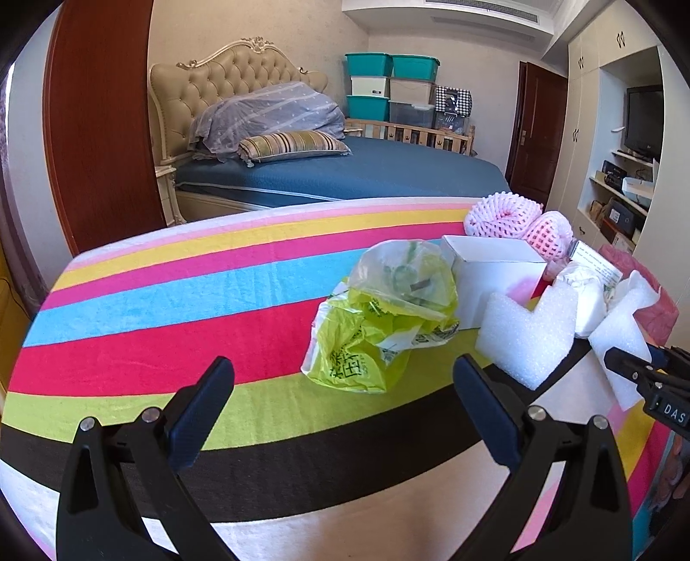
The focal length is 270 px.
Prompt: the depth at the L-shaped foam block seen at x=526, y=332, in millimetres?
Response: 142mm.

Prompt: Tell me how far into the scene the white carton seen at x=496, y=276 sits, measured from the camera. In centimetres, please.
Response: 16.8cm.

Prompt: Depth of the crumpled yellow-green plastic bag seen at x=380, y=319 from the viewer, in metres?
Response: 0.146m.

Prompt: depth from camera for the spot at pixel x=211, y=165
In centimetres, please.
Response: 128.3cm.

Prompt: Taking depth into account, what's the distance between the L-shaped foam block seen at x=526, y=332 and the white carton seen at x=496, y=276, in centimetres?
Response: 4.6cm.

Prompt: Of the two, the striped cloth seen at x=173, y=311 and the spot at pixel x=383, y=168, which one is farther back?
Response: The spot at pixel x=383, y=168.

